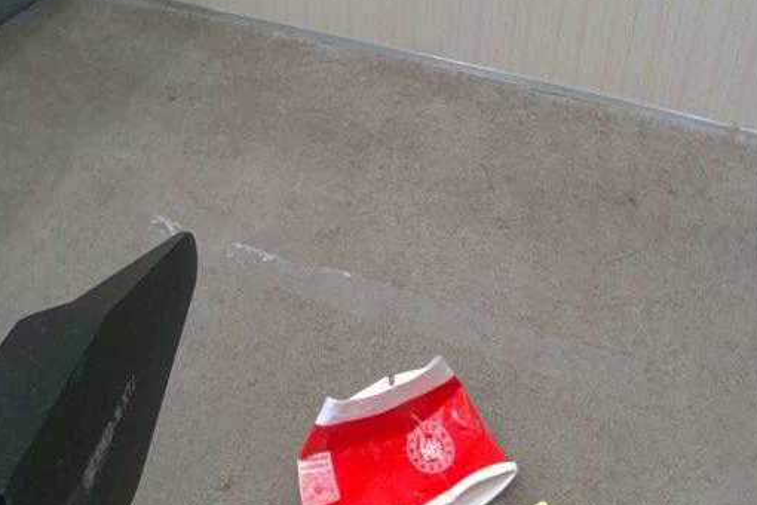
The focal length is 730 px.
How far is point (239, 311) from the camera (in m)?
0.693
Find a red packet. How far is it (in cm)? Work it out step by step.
Location: (400, 459)
Edges: (299, 494), (484, 428)
Size in the image = sqrt((484 - 299)^2 + (494 - 428)^2) = 196 px
True size: about 15.3 cm
Depth = focal length * true size / size in the image = 730 * 15.3 / 196 = 57.0 cm
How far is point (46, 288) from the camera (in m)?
0.696
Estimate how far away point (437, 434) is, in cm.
58.7
